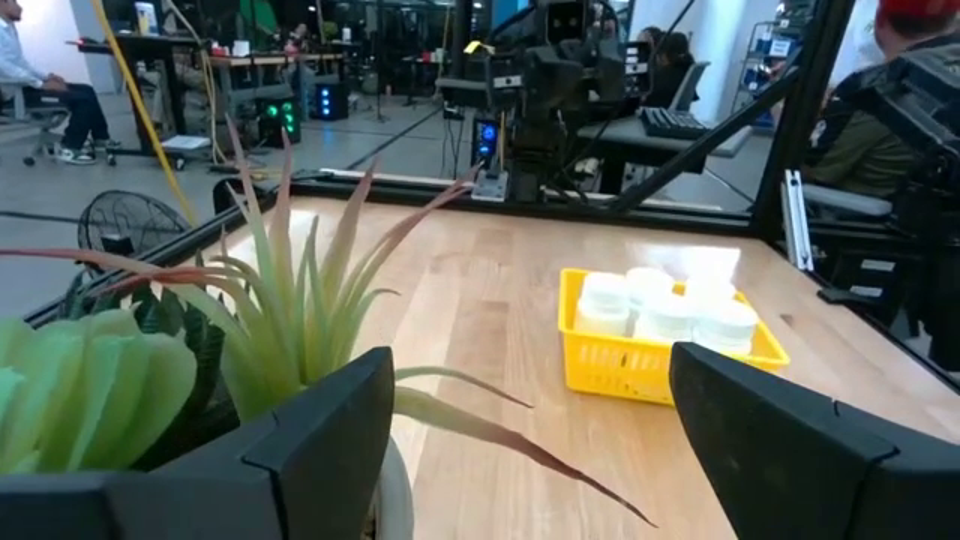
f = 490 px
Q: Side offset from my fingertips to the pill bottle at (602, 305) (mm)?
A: 76 mm to the right
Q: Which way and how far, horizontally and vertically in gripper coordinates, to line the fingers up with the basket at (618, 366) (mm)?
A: 84 mm to the right, 122 mm down
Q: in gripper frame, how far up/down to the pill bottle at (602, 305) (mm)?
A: 88 mm down
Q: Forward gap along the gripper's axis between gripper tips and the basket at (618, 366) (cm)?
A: 20.4 cm
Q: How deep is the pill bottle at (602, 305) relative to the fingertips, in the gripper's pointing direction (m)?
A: 0.234 m
